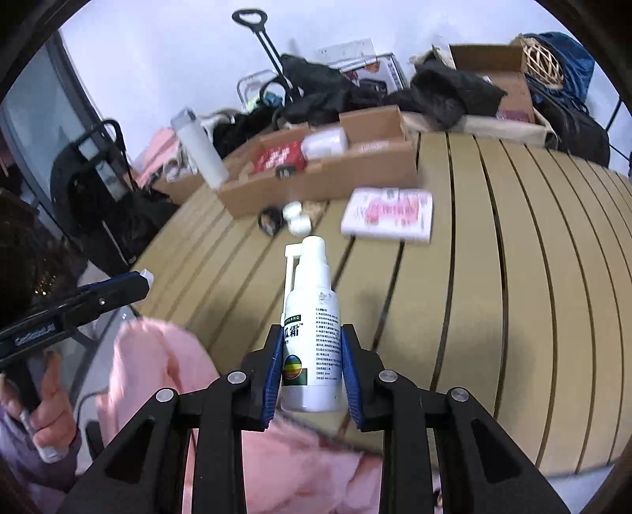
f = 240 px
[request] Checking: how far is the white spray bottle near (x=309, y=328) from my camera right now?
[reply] Approximately 3.8 inches.
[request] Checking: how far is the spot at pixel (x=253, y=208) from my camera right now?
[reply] Approximately 14.9 inches.
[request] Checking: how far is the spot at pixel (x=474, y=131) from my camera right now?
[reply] Approximately 13.8 inches.
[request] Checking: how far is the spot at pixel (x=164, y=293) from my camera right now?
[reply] Approximately 13.9 inches.
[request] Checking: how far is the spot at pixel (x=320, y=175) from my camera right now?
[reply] Approximately 12.0 inches.
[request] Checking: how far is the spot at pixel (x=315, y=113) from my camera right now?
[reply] Approximately 24.0 inches.
